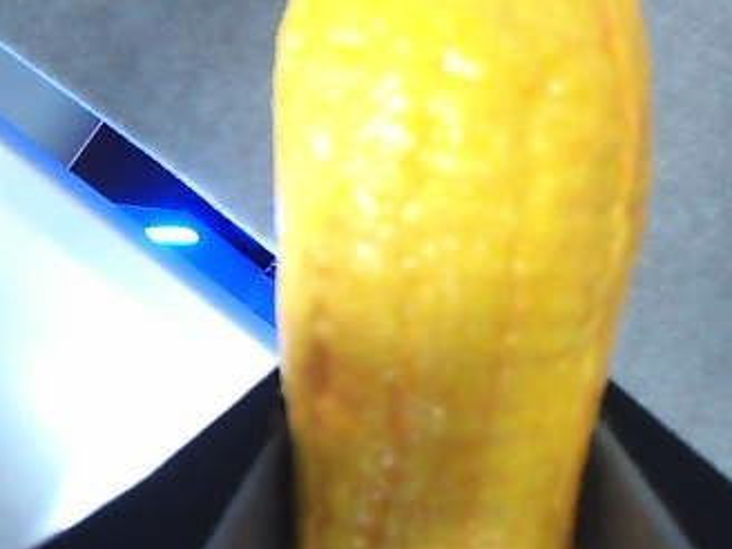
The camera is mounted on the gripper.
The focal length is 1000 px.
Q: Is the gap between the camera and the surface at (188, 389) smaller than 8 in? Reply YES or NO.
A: NO
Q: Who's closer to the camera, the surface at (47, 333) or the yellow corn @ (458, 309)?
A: the yellow corn @ (458, 309)
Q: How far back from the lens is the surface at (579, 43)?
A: approximately 91 mm
